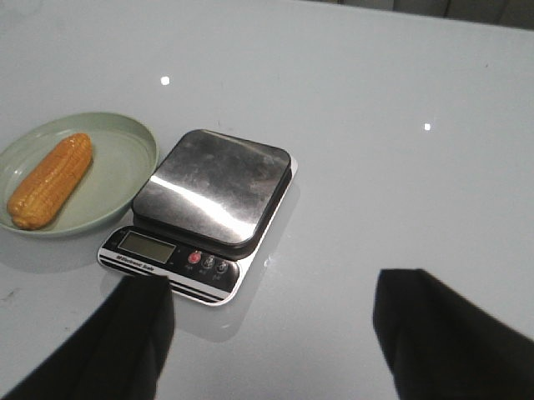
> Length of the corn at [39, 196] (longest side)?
13.3 cm.
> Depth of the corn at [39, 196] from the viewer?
43.2 cm.
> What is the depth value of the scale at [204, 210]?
41.5 cm.
